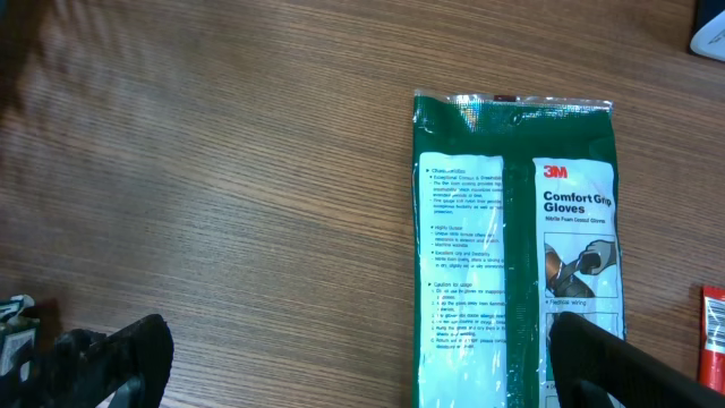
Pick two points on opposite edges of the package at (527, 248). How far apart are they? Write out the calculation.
Physical size ≈ 12.8 cm
Opposite edges: (416, 249), (619, 248)
Apparent size = sqrt((619 - 416)^2 + (249 - 248)^2) = 203 px
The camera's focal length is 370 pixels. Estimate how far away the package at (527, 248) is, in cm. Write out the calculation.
Distance = focal length * physical size / apparent size = 370 * 12.8 / 203 = 23.3 cm
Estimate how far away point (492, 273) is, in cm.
21.9
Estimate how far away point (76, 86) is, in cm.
23.7
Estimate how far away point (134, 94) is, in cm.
23.8
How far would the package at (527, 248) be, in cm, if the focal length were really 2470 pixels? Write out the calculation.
Distance = focal length * physical size / apparent size = 2470 * 12.8 / 203 = 155.7 cm
